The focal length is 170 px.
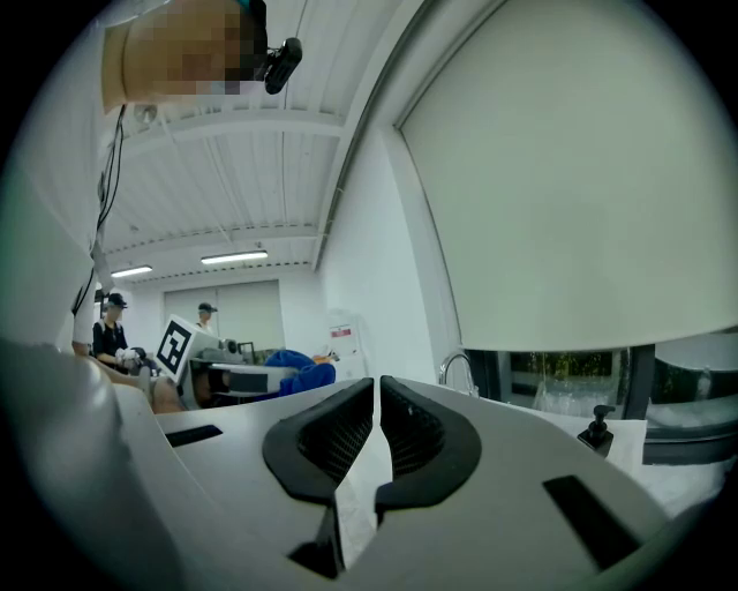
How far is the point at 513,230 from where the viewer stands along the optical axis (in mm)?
531

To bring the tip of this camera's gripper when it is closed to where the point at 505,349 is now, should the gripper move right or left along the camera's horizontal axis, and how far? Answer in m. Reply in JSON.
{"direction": "right", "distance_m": 0.540}

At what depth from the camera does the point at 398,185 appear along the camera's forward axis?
901 mm

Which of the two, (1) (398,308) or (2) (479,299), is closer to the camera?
(2) (479,299)

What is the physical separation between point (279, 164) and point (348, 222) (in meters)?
1.00

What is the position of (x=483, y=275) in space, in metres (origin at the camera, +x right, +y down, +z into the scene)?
(0.464, -0.085, 0.679)

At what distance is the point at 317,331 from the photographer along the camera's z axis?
3895 millimetres

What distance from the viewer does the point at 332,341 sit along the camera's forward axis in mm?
1601

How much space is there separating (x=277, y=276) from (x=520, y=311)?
4.42 metres

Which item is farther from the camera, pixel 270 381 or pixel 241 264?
pixel 241 264

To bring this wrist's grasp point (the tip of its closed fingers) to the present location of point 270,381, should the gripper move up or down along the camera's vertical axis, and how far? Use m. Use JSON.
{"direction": "down", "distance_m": 0.033}

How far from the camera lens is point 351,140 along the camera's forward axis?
4.025 feet

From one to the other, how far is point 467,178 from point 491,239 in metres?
0.32

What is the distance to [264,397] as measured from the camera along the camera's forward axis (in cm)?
14.8

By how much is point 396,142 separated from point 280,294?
381.1cm

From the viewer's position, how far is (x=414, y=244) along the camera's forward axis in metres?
0.85

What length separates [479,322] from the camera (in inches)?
28.42

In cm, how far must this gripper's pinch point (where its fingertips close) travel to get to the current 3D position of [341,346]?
160.1

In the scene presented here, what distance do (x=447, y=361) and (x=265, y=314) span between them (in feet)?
13.98

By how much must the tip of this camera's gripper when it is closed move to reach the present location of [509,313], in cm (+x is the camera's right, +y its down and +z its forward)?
(53.1, 1.9, 48.1)

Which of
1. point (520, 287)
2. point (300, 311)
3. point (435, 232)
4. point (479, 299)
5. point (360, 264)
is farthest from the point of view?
point (300, 311)

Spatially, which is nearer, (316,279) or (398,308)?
(398,308)

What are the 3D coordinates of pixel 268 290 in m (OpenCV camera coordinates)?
(-2.583, -0.112, 3.788)

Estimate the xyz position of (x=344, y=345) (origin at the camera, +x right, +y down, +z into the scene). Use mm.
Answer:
(-303, 485, 1614)

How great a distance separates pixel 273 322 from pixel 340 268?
2628 millimetres

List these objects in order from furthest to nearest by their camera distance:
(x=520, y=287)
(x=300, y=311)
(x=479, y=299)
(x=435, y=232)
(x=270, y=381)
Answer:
(x=300, y=311)
(x=435, y=232)
(x=479, y=299)
(x=520, y=287)
(x=270, y=381)

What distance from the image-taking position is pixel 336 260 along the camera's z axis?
2.41 metres
